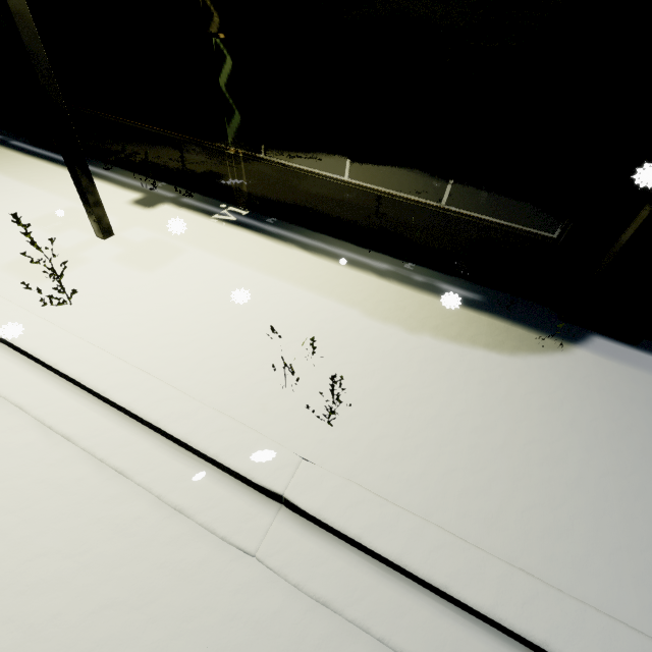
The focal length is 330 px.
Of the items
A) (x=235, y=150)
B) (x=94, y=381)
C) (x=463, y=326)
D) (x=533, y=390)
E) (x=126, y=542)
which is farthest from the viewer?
(x=235, y=150)

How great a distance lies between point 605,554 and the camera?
2.48m

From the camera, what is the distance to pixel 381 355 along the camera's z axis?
3732mm

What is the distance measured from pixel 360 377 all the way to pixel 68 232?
4.87 m

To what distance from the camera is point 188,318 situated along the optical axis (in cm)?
384

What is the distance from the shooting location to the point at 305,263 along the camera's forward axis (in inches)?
194

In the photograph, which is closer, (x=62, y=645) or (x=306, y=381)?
(x=62, y=645)

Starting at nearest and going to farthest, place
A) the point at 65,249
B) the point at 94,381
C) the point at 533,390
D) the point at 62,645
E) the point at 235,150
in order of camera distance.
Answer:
1. the point at 62,645
2. the point at 94,381
3. the point at 533,390
4. the point at 65,249
5. the point at 235,150

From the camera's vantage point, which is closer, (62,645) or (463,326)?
(62,645)

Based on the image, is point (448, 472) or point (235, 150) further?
point (235, 150)

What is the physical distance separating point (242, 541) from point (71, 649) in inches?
44.2

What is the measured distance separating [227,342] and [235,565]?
2046mm

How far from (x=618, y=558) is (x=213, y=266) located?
5097 mm

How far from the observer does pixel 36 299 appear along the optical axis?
3826 millimetres

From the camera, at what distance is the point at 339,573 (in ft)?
7.83

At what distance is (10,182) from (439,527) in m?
8.44

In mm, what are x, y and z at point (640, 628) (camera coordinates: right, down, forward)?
(2099, 2018, 2178)

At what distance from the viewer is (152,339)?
140 inches

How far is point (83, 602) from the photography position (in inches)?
86.6

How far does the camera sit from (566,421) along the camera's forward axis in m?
3.33

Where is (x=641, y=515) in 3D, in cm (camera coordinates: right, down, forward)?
(263, 158, 271)

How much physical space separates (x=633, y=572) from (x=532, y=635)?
40.4 inches

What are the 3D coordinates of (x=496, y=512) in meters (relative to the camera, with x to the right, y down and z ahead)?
(1.37, 1.50, 2.61)
